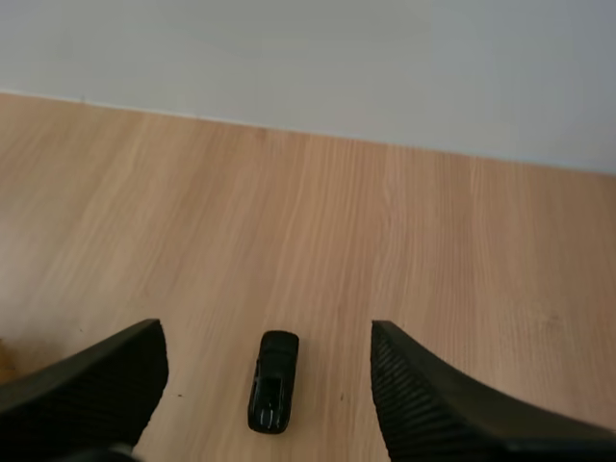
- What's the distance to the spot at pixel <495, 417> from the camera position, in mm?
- 61 millimeters
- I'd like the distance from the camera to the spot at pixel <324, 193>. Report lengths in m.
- 0.350 meters
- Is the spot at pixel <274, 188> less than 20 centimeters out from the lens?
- No
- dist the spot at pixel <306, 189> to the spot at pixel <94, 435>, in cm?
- 29.0 centimeters
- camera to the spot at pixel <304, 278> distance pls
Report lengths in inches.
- 12.0 inches
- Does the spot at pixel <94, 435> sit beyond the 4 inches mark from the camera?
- No
